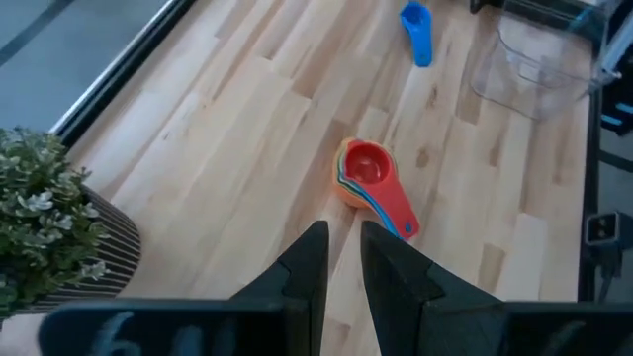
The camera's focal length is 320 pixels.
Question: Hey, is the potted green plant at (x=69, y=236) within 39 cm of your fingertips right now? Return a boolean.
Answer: true

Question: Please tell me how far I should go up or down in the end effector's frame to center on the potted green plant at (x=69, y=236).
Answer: down: 7.5 cm

